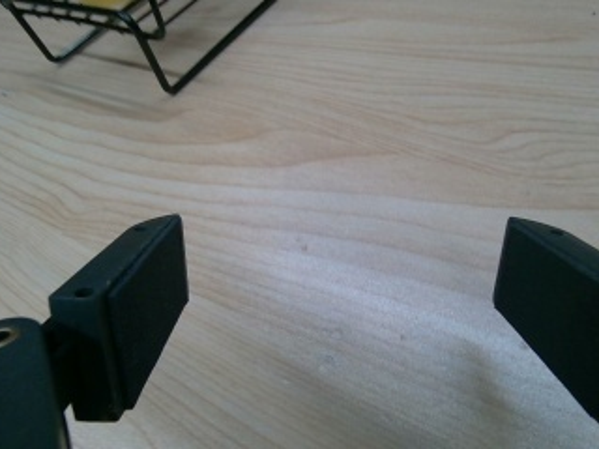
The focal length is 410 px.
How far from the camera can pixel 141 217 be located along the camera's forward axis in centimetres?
17.2

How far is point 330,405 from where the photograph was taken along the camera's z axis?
0.12 metres

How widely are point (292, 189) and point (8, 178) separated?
0.15 metres

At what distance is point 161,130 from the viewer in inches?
8.07

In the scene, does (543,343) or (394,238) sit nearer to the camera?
(543,343)

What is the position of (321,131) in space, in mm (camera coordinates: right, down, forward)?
(10, -41, 182)

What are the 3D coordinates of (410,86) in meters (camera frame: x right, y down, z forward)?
(0.052, -0.064, 0.188)

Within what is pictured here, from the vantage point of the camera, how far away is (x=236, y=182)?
17.3cm

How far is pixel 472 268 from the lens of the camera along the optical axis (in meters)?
0.13

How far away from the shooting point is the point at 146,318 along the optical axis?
8.0 cm

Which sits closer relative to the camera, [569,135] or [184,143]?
[569,135]

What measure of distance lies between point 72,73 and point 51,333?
24.5cm

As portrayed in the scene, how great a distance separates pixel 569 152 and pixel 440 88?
2.42 inches

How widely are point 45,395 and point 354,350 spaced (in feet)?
0.29

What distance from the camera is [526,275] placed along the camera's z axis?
86 millimetres

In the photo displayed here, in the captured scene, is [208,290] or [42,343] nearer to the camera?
[42,343]

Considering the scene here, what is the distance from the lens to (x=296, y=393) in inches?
4.67

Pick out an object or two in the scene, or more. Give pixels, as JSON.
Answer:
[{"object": "wire basket", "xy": [146, 36]}]
